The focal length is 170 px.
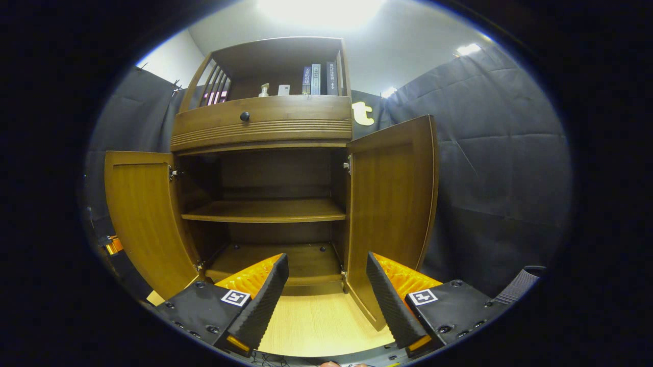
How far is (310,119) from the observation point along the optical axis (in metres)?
0.388

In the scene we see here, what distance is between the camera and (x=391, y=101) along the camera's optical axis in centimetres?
121.6

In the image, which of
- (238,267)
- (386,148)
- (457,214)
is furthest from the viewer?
(457,214)

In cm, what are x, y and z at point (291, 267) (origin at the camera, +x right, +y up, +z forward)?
(-14.5, -36.6, 57.6)

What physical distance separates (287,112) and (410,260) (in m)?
0.446

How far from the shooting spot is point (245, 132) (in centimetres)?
35.7

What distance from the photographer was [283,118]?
37.3 cm

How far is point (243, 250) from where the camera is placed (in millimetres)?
665

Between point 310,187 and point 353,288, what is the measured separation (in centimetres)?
54.8

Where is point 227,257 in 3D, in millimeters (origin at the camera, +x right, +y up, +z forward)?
(-449, -356, 572)

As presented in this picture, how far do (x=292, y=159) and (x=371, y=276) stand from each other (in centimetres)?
70.9

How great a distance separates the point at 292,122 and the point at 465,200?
93.2cm

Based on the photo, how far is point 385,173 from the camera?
262mm

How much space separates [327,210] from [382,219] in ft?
0.836

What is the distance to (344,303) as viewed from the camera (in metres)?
0.448

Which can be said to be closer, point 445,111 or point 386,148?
point 386,148

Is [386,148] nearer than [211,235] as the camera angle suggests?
Yes

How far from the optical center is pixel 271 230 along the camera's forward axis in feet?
2.606

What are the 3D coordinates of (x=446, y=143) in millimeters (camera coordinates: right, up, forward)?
(717, 299, 762)

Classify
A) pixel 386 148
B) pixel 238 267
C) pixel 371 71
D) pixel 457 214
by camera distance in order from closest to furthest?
pixel 386 148
pixel 238 267
pixel 457 214
pixel 371 71

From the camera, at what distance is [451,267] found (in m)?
0.673

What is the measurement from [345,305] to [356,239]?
1.059 feet

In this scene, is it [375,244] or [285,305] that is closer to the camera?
[375,244]
